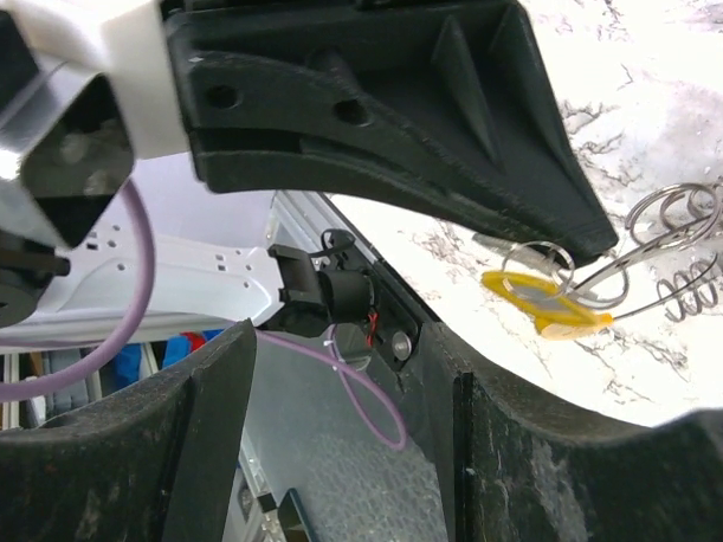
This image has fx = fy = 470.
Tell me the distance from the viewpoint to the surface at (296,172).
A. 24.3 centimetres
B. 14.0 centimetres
B
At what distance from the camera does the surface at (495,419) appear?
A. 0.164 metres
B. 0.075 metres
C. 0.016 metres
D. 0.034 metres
B
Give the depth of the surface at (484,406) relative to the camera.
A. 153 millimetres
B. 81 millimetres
B
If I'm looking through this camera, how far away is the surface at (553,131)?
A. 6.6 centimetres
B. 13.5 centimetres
B
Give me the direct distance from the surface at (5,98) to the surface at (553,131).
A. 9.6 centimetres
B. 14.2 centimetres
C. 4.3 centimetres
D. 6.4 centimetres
B
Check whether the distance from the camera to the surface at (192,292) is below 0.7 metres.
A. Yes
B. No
A
